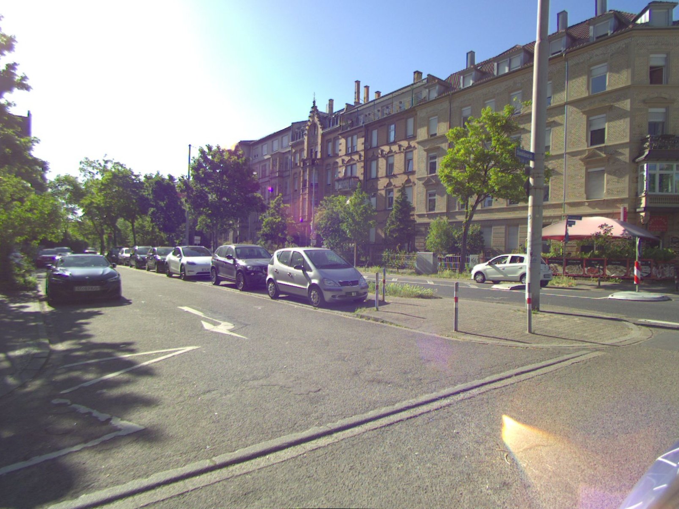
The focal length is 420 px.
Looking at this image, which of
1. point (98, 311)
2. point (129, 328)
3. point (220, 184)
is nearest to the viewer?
point (129, 328)

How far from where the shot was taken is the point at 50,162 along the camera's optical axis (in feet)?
49.5

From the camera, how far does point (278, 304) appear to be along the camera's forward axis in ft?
38.8

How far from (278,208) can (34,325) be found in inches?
1438

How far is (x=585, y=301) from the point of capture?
1205 cm

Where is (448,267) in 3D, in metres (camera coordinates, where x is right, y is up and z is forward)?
(8.28, -0.98, 32.13)

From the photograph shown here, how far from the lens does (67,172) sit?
51.1 metres

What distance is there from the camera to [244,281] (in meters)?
15.1

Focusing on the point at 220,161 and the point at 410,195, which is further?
the point at 410,195

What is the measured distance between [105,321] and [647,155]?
3100 centimetres

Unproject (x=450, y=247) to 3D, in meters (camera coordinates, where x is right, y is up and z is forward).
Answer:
(9.17, 0.54, 34.80)

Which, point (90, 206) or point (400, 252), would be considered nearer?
point (400, 252)

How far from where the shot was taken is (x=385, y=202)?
46.4 meters

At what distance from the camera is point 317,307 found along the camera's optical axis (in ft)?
37.2

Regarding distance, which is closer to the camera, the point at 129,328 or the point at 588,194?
the point at 129,328

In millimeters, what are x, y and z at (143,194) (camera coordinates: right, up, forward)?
(-19392, 5715, 41345)

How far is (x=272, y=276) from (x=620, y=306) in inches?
386

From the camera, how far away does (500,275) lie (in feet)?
67.1

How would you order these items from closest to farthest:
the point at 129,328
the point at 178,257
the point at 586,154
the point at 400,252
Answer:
the point at 129,328 < the point at 178,257 < the point at 586,154 < the point at 400,252

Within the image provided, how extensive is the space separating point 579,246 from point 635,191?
4.76 metres

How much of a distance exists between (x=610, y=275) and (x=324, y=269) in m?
19.5

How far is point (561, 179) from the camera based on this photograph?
103ft

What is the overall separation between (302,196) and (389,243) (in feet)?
69.8
